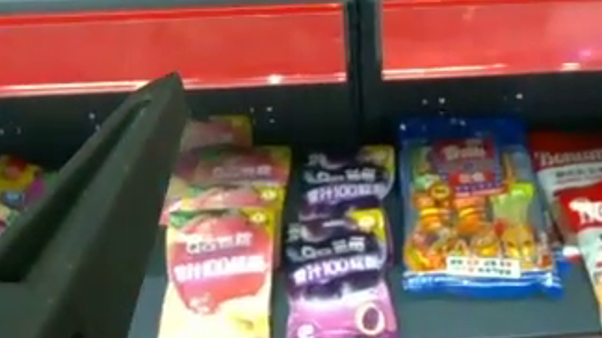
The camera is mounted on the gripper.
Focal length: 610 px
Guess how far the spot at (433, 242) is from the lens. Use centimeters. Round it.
65cm
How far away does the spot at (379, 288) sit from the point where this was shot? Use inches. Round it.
25in
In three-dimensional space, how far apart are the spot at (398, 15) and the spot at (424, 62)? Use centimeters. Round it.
3cm
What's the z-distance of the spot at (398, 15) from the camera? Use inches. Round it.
12in
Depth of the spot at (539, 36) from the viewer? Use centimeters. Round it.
29cm
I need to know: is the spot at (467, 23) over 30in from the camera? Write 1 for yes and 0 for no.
0
